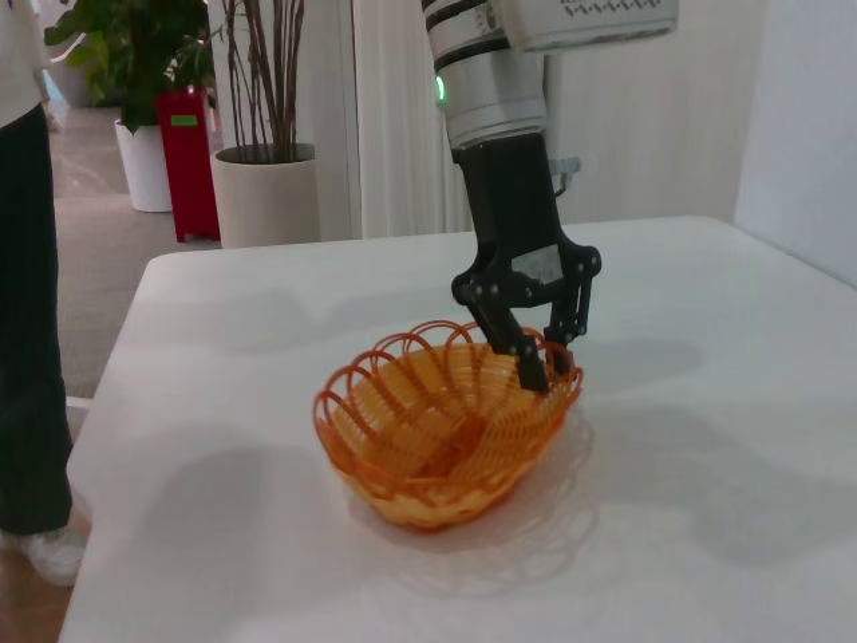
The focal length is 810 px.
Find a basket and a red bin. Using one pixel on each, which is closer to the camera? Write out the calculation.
Basket: pixel (402, 449), depth ≈ 43.5 cm
Red bin: pixel (188, 161), depth ≈ 306.6 cm
Depths: 43.5 < 306.6
Closer: basket
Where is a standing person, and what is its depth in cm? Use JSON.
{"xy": [28, 307], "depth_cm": 124.1}
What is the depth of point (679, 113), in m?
1.001
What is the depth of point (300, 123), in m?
2.402
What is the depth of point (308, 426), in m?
0.481
